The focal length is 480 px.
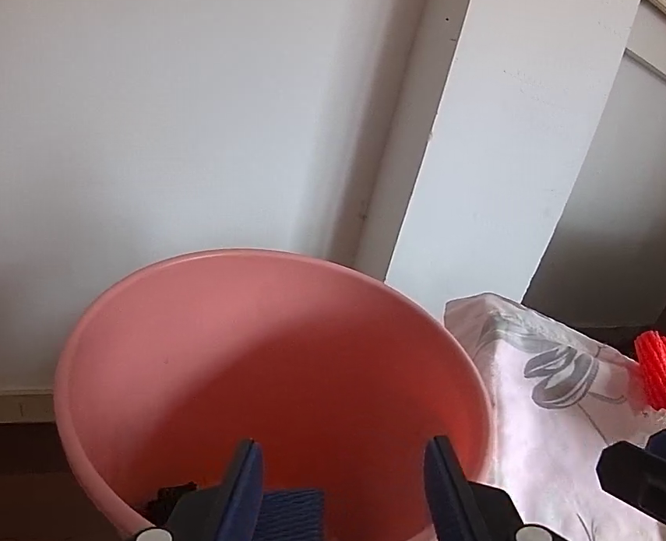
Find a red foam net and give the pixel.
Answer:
(660, 370)

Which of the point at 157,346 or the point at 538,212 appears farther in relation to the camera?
the point at 538,212

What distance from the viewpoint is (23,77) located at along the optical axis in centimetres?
45.5

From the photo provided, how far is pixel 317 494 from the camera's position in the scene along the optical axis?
308 mm

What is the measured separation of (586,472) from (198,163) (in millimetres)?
548

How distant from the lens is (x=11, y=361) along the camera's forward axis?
642 mm

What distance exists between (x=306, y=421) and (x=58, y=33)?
1.665 ft

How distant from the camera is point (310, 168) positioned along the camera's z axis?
2.134ft

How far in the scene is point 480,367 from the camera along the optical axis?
31.6 cm

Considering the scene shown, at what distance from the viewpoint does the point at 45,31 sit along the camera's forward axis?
0.437m

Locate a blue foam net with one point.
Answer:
(290, 522)

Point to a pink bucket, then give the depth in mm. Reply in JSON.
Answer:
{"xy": [273, 347], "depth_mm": 349}

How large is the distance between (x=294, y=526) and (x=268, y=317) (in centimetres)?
14.6

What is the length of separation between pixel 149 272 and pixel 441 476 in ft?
0.742

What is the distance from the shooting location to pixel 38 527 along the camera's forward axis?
54.5 centimetres

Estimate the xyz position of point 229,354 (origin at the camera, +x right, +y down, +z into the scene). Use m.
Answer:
(-0.076, 0.061, 0.343)

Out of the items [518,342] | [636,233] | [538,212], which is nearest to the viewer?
[518,342]

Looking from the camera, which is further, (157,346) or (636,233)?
(636,233)

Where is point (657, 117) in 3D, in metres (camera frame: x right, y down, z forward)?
(0.766, -0.396, 0.926)

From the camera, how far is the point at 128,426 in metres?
0.276
